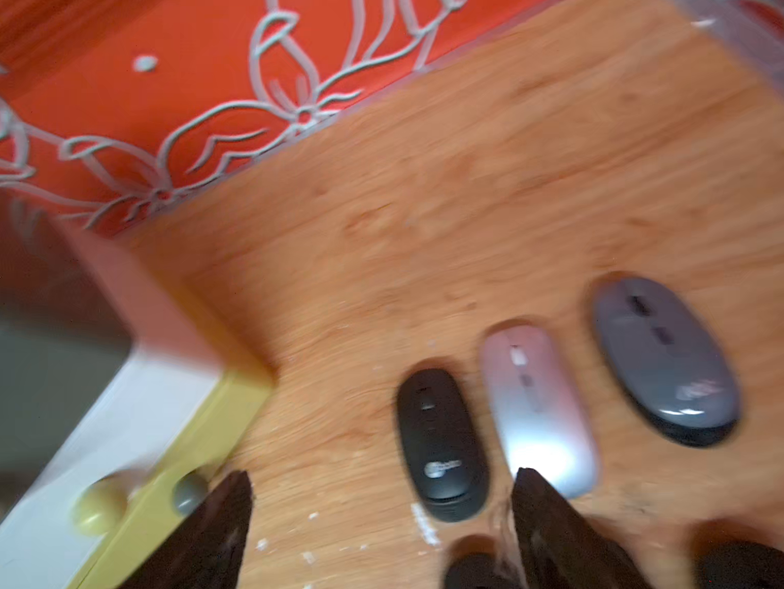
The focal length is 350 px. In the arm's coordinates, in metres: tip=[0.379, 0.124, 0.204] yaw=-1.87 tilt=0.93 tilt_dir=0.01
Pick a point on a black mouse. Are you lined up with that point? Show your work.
Black mouse: pixel (440, 442)
Going straight down, the gripper lands at: (477, 471)
Error right in the picture: about -0.024 m
Error up in the picture: about 0.017 m
Picture right, in the arm's axes = (cos(yaw), sin(yaw)) = (cos(-1.87), sin(-1.87)) = (-0.295, -0.956)
Picture up, in the arm's axes = (-sin(yaw), cos(yaw)) = (0.956, -0.295)
Move = error right * picture right + error up * picture up = -0.024 * (-0.295, -0.956) + 0.017 * (0.956, -0.295) = (0.023, 0.018) m
New position = tip + move = (0.379, 0.124) + (0.023, 0.018) = (0.402, 0.142) m
Distance to move = sqrt(0.023^2 + 0.018^2) = 0.029 m
Lined up (within 0.02 m)? 0.029 >= 0.02, so no
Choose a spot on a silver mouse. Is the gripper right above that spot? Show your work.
Silver mouse: pixel (540, 416)
Going straight down, the gripper lands at: (477, 471)
Error right in the picture: about 0.045 m
Error up in the picture: about 0.032 m
Picture right, in the arm's axes = (cos(yaw), sin(yaw)) = (cos(-1.87), sin(-1.87)) = (-0.295, -0.956)
Picture up, in the arm's axes = (-sin(yaw), cos(yaw)) = (0.956, -0.295)
Move = error right * picture right + error up * picture up = 0.045 * (-0.295, -0.956) + 0.032 * (0.956, -0.295) = (0.017, -0.052) m
New position = tip + move = (0.379, 0.124) + (0.017, -0.052) = (0.396, 0.072) m
Distance to move = sqrt(0.017^2 + (-0.052)^2) = 0.055 m
Lined up (within 0.02 m)? 0.055 >= 0.02, so no
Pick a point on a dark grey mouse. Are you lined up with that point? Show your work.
Dark grey mouse: pixel (667, 362)
Going straight down, the gripper lands at: (477, 471)
Error right in the picture: about 0.124 m
Error up in the picture: about 0.060 m
Picture right, in the arm's axes = (cos(yaw), sin(yaw)) = (cos(-1.87), sin(-1.87)) = (-0.295, -0.956)
Picture up, in the arm's axes = (-sin(yaw), cos(yaw)) = (0.956, -0.295)
Move = error right * picture right + error up * picture up = 0.124 * (-0.295, -0.956) + 0.060 * (0.956, -0.295) = (0.021, -0.136) m
New position = tip + move = (0.379, 0.124) + (0.021, -0.136) = (0.400, -0.012) m
Distance to move = sqrt(0.021^2 + (-0.136)^2) = 0.138 m
Lined up (within 0.02 m)? 0.138 >= 0.02, so no
